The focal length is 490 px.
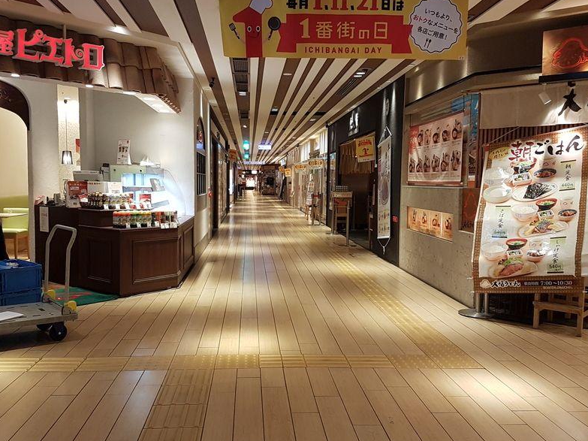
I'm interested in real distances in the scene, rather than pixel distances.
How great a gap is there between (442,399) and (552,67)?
378cm

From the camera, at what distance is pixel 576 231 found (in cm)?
508

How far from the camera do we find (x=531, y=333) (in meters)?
5.20

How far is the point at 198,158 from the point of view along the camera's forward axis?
9699 millimetres

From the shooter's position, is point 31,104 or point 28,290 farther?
point 31,104

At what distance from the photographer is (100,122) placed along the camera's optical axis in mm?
8671

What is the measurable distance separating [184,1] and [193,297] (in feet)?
11.8

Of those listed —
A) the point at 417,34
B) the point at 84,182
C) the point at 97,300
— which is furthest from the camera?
the point at 84,182

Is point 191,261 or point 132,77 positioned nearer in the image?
point 132,77

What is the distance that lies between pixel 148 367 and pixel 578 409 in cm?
324

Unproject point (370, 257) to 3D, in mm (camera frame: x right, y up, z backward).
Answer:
(1593, -770, -10220)

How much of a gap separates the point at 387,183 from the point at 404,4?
5.56m

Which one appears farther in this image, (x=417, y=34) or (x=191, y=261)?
(x=191, y=261)

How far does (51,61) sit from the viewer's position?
5.34 m

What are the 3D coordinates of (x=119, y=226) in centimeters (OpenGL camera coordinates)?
(-234, -8, -641)

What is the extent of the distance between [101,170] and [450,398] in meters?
6.92

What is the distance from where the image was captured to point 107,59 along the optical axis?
587cm

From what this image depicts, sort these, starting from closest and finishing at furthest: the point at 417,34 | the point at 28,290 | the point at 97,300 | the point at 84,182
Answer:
1. the point at 417,34
2. the point at 28,290
3. the point at 97,300
4. the point at 84,182

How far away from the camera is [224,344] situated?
461 centimetres

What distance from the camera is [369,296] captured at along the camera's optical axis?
6712mm

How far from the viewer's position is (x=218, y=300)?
6281 millimetres

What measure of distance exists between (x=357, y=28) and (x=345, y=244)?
851cm

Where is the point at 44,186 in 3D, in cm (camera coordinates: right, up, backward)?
(-431, 58, -827)
